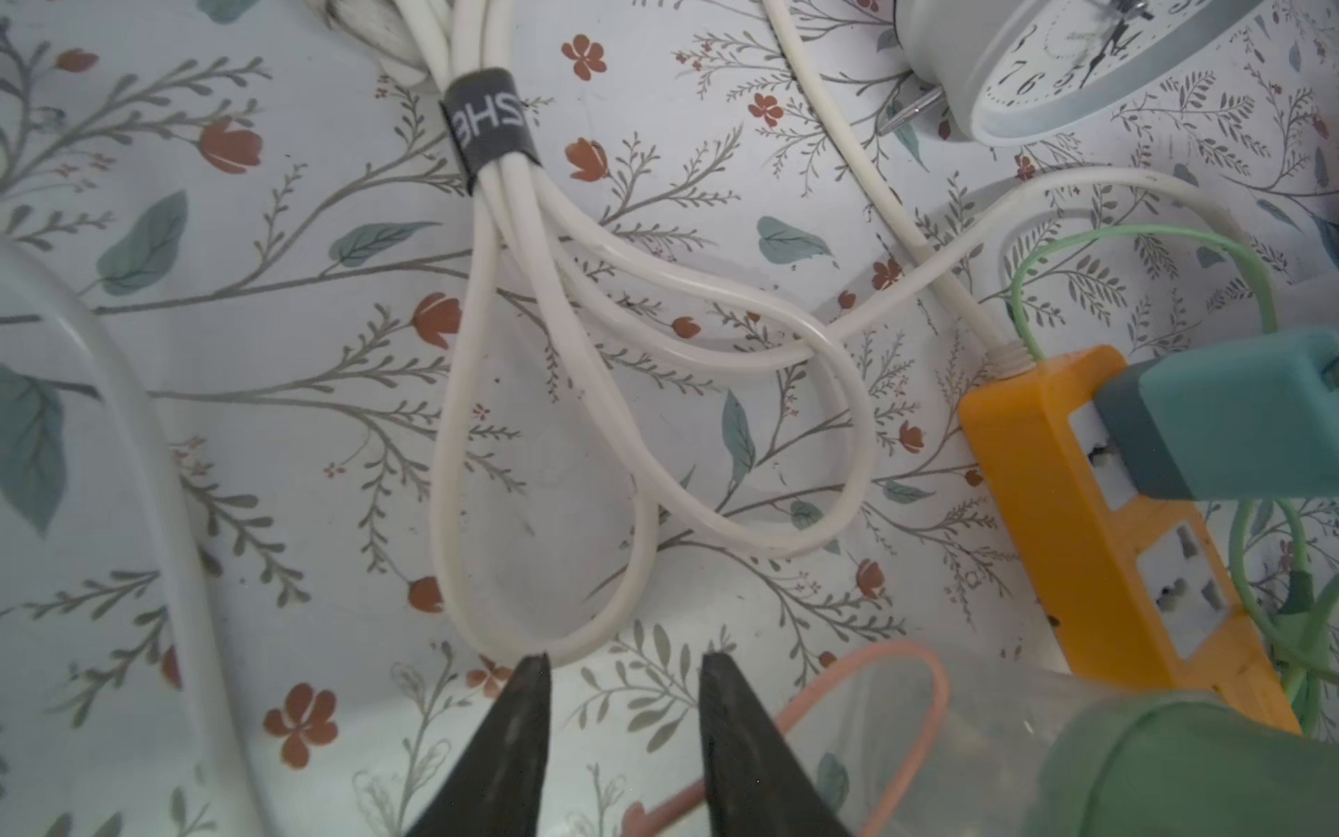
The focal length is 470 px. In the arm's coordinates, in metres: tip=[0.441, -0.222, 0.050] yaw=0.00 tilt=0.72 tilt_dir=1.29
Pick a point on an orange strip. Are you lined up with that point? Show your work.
Orange strip: pixel (1086, 522)
Going straight down, the gripper lands at: (607, 638)
Error right in the image ≈ 0.156 m
Error up in the image ≈ 0.029 m
Image right, in the arm's axes = (cos(yaw), sin(yaw)) = (cos(0.00), sin(0.00)) = (1.000, 0.000)
Image up, in the arm's axes = (-sin(yaw), cos(yaw)) = (0.000, 1.000)
Move = error right × image right + error up × image up = 0.156 × (1.000, 0.000) + 0.029 × (0.000, 1.000) = (0.156, 0.029) m
Target = tip + move = (0.441, -0.222) + (0.156, 0.029) = (0.597, -0.193) m
Distance to move = √(0.156² + 0.029²) = 0.159 m
Lined up (within 0.02 m)? 0.159 ≥ 0.02, so no
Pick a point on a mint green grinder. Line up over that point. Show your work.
Mint green grinder: pixel (1188, 768)
Going straight down, the gripper lands at: (607, 638)
Error right in the image ≈ 0.128 m
Error up in the image ≈ -0.023 m
Image right, in the arm's axes = (cos(yaw), sin(yaw)) = (cos(0.00), sin(0.00)) = (1.000, 0.000)
Image up, in the arm's axes = (-sin(yaw), cos(yaw)) = (0.000, 1.000)
Move = error right × image right + error up × image up = 0.128 × (1.000, 0.000) + (-0.023) × (0.000, 1.000) = (0.128, -0.023) m
Target = tip + move = (0.441, -0.222) + (0.128, -0.023) = (0.569, -0.245) m
Distance to move = √(0.128² + (-0.023)²) = 0.130 m
Already lined up (within 0.02 m)? 0.130 ≥ 0.02, so no
